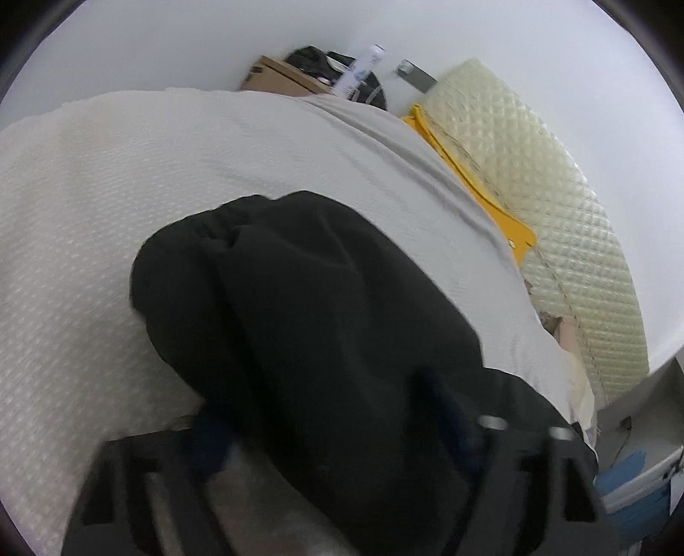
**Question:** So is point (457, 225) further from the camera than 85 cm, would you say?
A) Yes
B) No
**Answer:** B

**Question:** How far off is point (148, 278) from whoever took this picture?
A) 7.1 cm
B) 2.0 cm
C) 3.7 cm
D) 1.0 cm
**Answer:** A

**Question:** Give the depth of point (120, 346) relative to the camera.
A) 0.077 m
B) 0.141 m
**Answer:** A

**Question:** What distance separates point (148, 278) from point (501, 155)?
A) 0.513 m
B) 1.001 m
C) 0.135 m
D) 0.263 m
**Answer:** B

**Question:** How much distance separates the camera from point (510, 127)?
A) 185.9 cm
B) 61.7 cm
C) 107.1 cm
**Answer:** B

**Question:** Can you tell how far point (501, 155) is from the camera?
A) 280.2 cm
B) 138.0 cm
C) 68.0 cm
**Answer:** C

